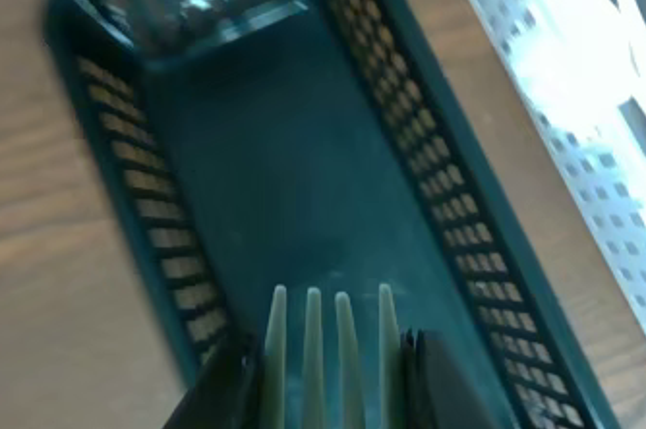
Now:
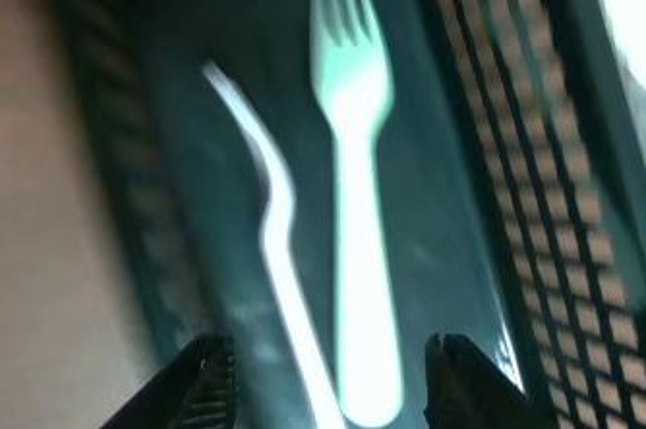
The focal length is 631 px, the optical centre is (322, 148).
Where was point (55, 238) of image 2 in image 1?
[120, 309]
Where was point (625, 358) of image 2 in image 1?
[533, 345]
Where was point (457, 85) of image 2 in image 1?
[401, 155]
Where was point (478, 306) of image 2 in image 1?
[448, 326]
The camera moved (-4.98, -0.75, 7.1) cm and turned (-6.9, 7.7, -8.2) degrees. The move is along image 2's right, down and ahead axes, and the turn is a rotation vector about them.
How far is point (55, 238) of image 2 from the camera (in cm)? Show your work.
Same point in image 1: (120, 309)
Lens distortion: small
With the camera's turn undone = (120, 309) rotated by (6.9, -7.7, 8.2) degrees = (11, 200)
Disparity in x = 11 - 55 = -44 px
Pixels from centre = 11 - 322 = -311 px
Depth = (focal length * move right - pixels from centre * move ahead) / disparity = (631 * (-4.98) - (-311) * 7.1) / (-44) = (-3142.38 - (-2208.1)) / (-44) = -934.28 / (-44) = 21.2 cm
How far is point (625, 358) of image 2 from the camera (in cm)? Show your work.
Same point in image 1: (533, 345)
Lens distortion: small
With the camera's turn undone = (533, 345) rotated by (6.9, -7.7, 8.2) degrees = (415, 280)
Disparity in x = 415 - 625 = -210 px
Pixels from centre = 415 - 322 = 93 px
Depth = (focal length * move right - pixels from centre * move ahead) / disparity = (631 * (-4.98) - 93 * 7.1) / (-210) = (-3142.38 - 660.3) / (-210) = -3802.68 / (-210) = 18.1 cm
